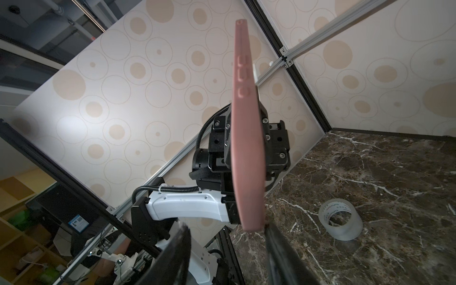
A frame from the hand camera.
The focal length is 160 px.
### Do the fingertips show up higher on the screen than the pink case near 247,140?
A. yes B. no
B

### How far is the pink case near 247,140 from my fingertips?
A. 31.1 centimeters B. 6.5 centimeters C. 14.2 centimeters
B

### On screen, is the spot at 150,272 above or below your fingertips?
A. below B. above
A

